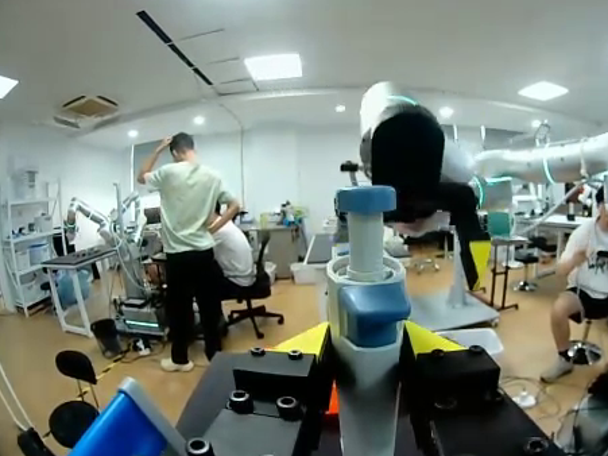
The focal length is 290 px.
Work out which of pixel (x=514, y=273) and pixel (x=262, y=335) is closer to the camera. Pixel (x=262, y=335).
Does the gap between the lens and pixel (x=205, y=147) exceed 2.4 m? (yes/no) Yes.
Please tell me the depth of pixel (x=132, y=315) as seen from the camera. 2.23 m.
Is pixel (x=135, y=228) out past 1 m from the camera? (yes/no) Yes.
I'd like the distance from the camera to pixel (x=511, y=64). 2.21 m.
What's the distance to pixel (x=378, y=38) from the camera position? 2.21 m.
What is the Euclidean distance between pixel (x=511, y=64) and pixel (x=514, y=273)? 2.80 m.
